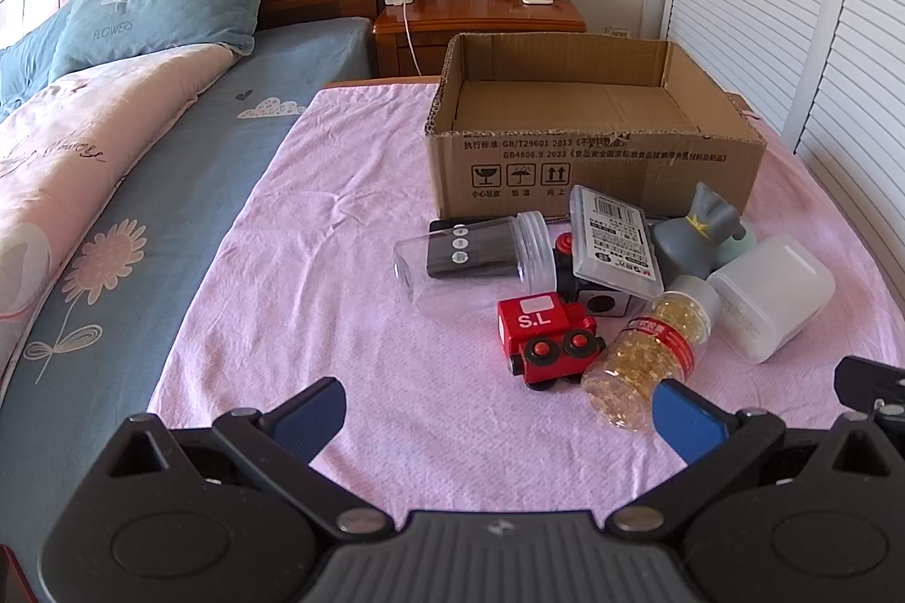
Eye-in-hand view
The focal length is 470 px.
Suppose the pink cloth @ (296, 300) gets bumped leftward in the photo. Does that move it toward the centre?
no

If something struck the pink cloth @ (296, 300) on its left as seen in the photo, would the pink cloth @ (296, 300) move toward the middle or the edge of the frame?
the middle

